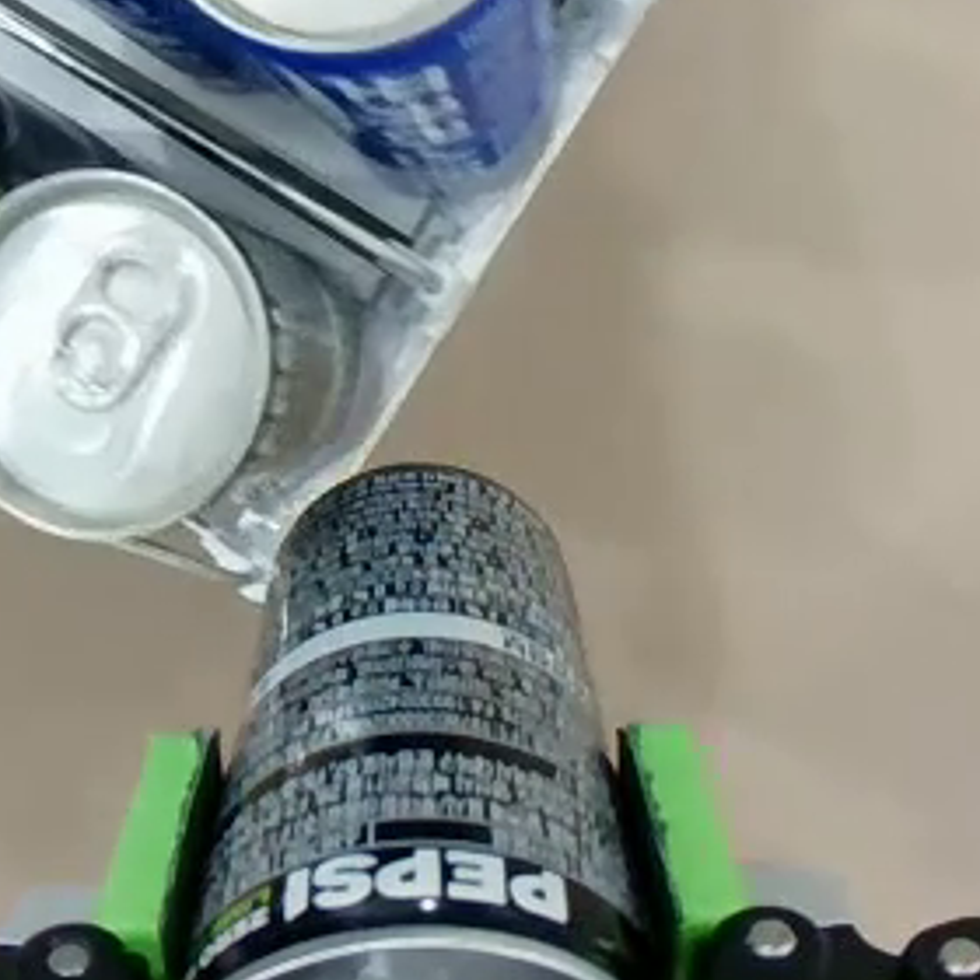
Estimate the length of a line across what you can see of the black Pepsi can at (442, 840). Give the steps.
True span: about 4.2 cm
Endpoints: (215, 840), (624, 840)
Span in the image = 624 - 215 = 409 px
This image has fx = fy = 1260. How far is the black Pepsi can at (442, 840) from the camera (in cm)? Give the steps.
Depth = focal length * true span / span in the image = 1260 * 4.2 / 409 = 12.9 cm
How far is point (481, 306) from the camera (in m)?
0.295
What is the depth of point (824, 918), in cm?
11.0
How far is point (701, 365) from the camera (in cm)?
29.0
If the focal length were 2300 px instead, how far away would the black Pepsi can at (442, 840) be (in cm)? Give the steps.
Depth = focal length * true span / span in the image = 2300 * 4.2 / 409 = 23.6 cm
